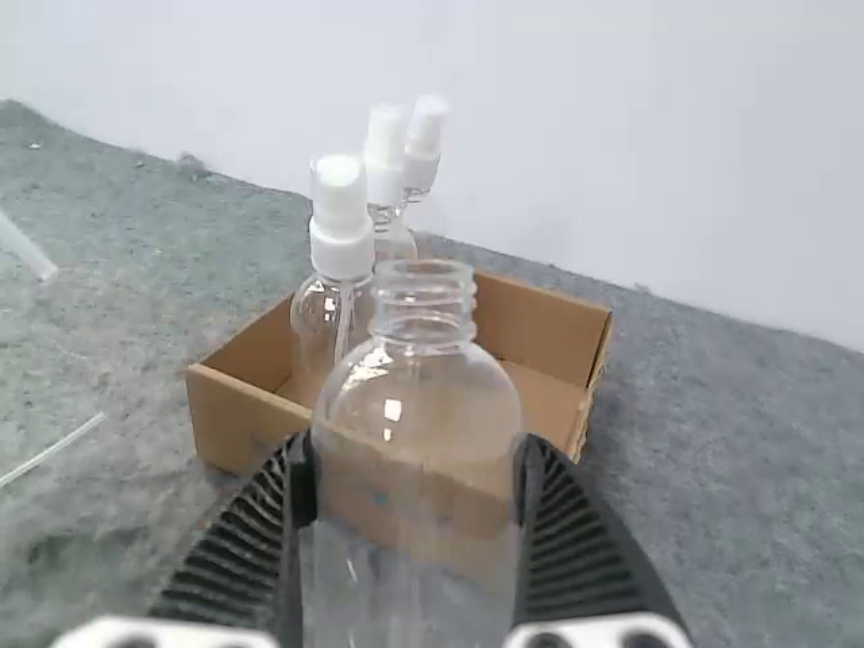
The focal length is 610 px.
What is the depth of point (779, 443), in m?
0.332
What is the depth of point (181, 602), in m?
0.080
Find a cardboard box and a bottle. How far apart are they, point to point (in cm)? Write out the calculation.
Cardboard box: at (547, 338), depth ≈ 34.8 cm
Bottle: at (419, 412), depth ≈ 11.3 cm
Offset across the image ≈ 6.4 cm
Depth offset = 34.8 - 11.3 = 23.5 cm
Total distance = sqrt(offset across the image^2 + depth offset^2) = sqrt(6.4^2 + 23.5^2) = 24.4 cm
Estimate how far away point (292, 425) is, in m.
0.246
